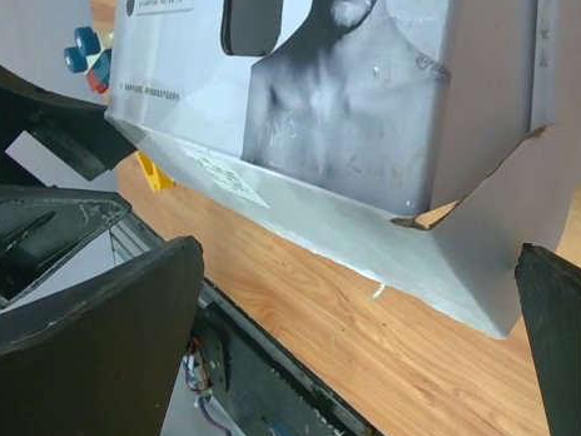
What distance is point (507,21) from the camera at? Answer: 127 millimetres
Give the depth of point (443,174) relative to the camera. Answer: 129 millimetres
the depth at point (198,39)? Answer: 226 millimetres
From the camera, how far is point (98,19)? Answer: 694 millimetres
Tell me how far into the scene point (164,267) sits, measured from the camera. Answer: 131 millimetres
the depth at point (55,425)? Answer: 92 millimetres
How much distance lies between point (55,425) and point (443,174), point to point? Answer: 93 millimetres
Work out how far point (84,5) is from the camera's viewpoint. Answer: 764 millimetres
